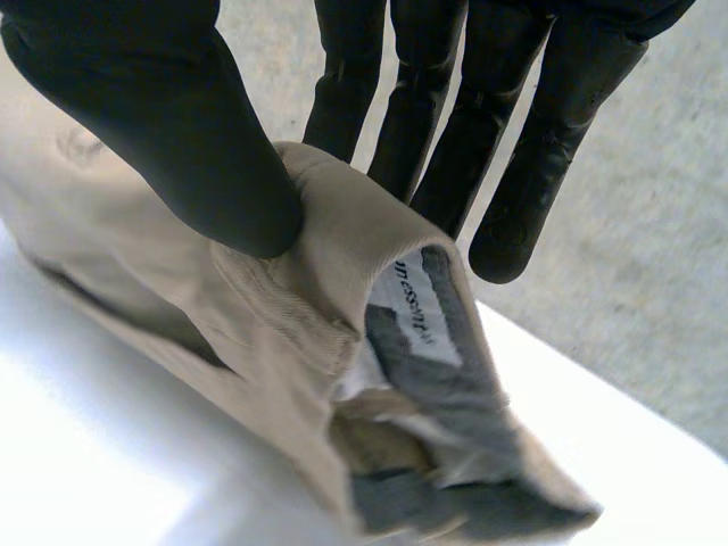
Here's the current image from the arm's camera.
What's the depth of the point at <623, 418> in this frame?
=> Its depth is about 607 mm.
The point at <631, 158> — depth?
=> Maybe 613 mm.
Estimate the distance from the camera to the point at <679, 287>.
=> 619 mm.
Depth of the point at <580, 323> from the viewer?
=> Maybe 682 mm.
